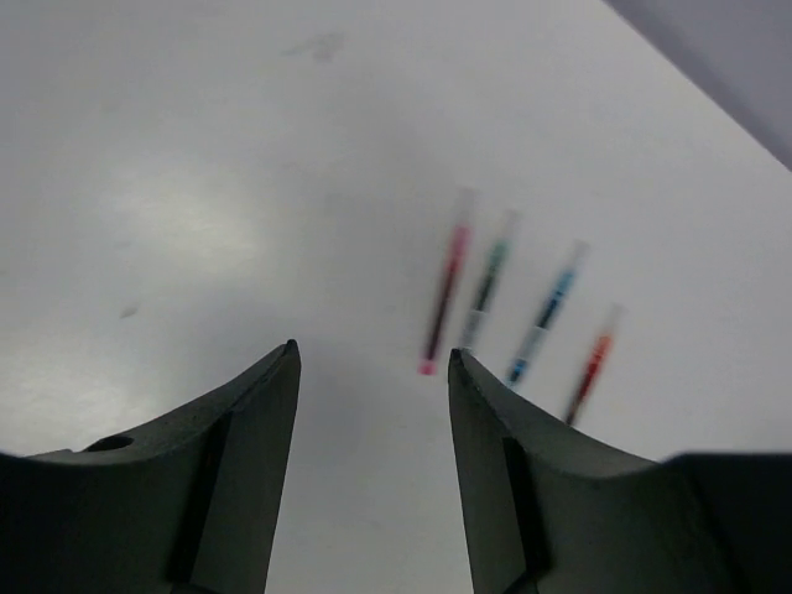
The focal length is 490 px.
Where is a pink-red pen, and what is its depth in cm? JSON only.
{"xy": [460, 234], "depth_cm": 36.3}
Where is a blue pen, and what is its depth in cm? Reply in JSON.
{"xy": [529, 347], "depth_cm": 38.6}
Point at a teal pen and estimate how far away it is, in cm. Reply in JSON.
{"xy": [499, 253], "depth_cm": 37.5}
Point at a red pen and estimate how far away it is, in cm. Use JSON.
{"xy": [603, 343], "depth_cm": 41.3}
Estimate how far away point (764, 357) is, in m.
0.481
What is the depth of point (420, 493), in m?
0.361
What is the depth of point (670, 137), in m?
0.428
